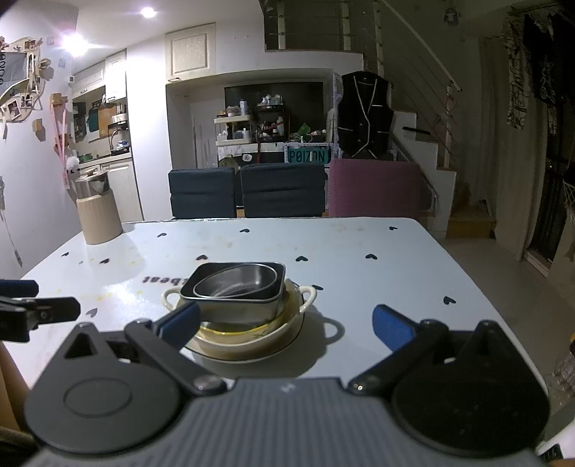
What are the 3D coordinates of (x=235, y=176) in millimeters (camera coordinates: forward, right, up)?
(1129, -229, 300)

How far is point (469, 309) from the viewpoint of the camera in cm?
38.4

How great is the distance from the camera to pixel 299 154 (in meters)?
2.054

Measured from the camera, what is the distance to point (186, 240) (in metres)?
0.688

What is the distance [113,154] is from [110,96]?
1.984 ft

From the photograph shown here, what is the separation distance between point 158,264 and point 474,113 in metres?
2.822

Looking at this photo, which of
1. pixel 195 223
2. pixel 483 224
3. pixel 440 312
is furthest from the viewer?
pixel 483 224

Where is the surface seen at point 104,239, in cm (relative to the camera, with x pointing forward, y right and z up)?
(68.9, -57.2, 1.8)

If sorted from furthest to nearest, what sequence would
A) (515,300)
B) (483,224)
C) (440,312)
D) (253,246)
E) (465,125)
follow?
(483,224) > (465,125) > (515,300) > (253,246) > (440,312)

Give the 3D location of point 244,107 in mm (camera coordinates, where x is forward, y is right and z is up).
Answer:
(2010, -364, 1157)

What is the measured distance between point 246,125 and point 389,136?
118.6 centimetres

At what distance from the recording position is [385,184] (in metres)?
1.888

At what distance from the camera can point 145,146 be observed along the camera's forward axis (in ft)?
6.635

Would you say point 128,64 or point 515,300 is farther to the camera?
point 128,64

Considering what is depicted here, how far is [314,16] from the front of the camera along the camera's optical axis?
5.096 feet

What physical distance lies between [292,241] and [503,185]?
101.94 inches

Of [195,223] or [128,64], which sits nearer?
[195,223]

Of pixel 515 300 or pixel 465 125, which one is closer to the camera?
pixel 515 300

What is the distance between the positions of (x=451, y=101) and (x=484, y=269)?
4.744 ft

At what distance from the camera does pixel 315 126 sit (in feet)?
7.396

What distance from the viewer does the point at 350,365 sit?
319 millimetres

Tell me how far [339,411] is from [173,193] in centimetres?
132.6

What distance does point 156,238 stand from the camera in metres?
0.706
